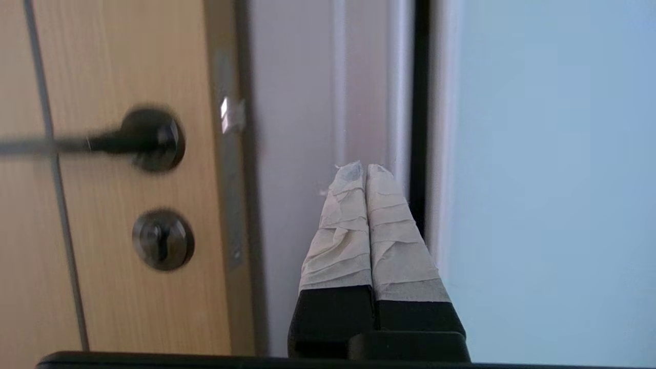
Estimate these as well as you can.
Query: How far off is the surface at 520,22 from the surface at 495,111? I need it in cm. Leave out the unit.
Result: 8.7
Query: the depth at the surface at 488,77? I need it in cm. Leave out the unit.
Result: 33.2
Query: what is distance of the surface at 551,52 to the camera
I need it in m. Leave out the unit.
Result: 0.323
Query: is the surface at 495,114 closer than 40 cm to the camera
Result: yes
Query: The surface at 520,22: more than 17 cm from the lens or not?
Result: yes
